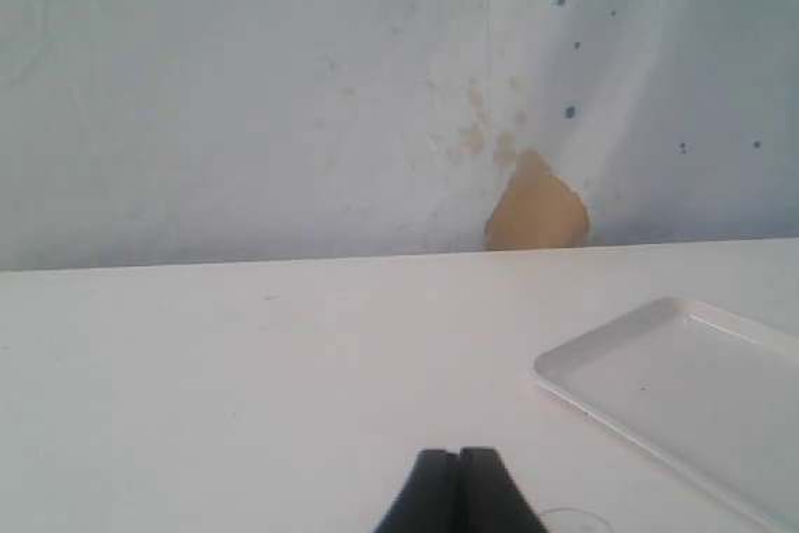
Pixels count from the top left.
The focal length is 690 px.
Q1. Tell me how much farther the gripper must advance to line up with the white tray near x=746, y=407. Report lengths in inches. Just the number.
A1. 11.8

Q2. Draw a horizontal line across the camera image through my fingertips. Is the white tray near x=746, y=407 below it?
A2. no

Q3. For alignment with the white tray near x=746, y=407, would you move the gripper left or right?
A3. right

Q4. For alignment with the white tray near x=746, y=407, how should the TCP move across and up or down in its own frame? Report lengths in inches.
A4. 7.6 to the right / 5.9 down

